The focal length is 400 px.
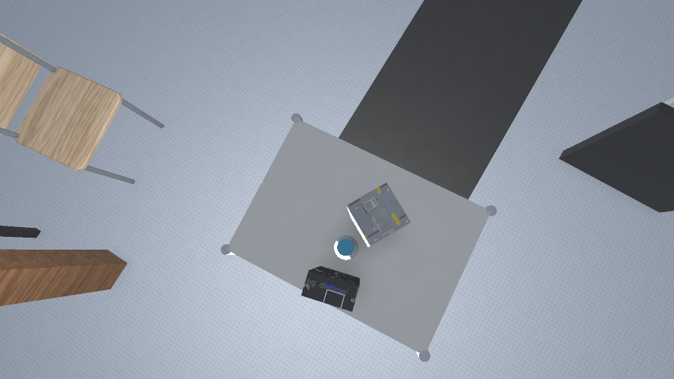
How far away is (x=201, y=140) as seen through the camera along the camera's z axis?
241.1 centimetres

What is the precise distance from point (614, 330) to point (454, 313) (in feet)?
2.735

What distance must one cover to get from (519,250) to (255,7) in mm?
2172

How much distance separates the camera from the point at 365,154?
810 millimetres

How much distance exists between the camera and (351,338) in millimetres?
2181

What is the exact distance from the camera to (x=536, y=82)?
2.336m

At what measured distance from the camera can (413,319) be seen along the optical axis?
75.6 centimetres

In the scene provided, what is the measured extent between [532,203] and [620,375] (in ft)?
3.236

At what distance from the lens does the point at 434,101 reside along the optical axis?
1.455m

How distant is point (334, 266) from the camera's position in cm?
78.0

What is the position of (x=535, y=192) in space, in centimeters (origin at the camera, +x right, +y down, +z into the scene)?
(112.5, 1.5, 223.9)

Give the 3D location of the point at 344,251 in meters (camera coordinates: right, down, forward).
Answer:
(0.014, 0.109, 0.694)

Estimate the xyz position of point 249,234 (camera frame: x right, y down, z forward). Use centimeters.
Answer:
(-17.7, 9.2, 80.0)

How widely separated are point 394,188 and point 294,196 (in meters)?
0.203

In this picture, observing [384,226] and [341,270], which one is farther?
[341,270]

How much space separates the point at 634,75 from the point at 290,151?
7.959 ft

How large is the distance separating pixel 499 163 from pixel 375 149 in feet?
3.775

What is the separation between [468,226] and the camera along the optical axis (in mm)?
776

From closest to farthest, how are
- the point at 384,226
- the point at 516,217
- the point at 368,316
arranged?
the point at 384,226, the point at 368,316, the point at 516,217

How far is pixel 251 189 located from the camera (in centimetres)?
234.5

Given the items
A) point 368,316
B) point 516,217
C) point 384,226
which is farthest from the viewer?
point 516,217

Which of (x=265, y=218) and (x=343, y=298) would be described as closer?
(x=343, y=298)
